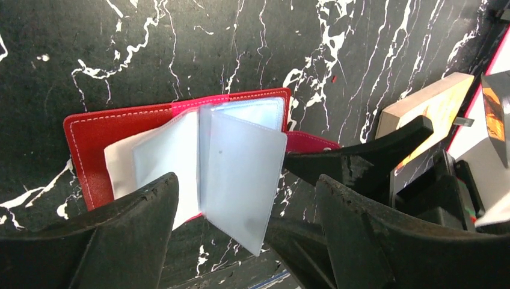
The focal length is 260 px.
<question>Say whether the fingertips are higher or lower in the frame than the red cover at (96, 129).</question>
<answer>lower</answer>
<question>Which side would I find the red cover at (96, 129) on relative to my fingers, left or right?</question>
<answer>left</answer>
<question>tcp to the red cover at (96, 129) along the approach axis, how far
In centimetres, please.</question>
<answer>roughly 2.1 cm</answer>
